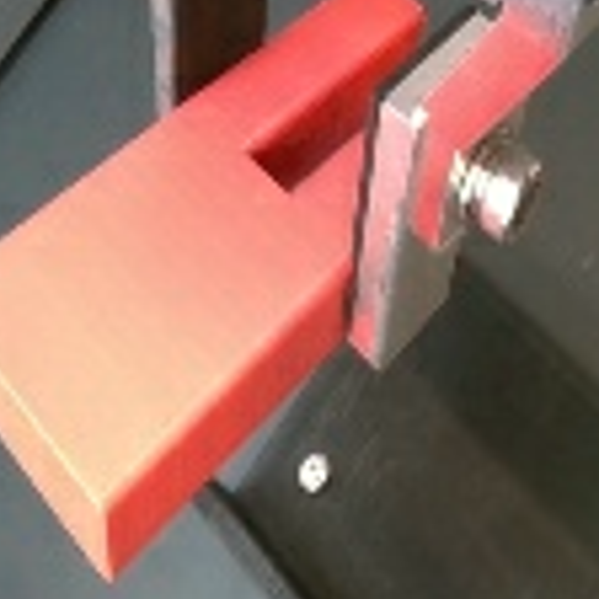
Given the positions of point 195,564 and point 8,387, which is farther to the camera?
point 195,564

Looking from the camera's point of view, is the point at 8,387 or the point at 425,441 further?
the point at 425,441

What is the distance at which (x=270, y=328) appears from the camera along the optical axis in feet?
0.434

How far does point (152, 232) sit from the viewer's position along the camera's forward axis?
14.0 cm

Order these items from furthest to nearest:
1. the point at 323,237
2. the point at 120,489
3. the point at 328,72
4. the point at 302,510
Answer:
the point at 302,510 → the point at 328,72 → the point at 323,237 → the point at 120,489

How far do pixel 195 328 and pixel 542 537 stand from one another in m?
0.193

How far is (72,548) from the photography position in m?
0.335

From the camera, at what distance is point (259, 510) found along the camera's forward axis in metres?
0.313

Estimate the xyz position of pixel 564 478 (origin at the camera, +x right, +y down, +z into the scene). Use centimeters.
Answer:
(8.8, 4.5, 28.2)

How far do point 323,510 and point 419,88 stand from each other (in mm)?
205

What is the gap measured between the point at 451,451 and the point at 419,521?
2.2 centimetres

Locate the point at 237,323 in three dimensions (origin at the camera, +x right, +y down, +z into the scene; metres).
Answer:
(-0.010, 0.003, 0.132)

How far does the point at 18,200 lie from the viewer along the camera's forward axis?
1.286 feet

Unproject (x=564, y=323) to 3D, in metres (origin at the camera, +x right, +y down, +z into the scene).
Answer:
(0.096, 0.007, 0.313)

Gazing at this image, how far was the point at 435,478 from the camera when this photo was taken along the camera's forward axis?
0.301 metres

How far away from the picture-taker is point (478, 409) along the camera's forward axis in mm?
298

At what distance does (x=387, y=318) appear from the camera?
0.449ft

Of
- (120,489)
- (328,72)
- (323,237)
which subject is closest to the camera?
(120,489)

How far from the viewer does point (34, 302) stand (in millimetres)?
128

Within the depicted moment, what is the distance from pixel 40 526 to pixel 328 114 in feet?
0.754

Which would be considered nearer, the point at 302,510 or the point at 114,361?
the point at 114,361

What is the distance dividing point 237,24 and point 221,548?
0.194 m

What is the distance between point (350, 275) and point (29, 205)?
11.18 inches
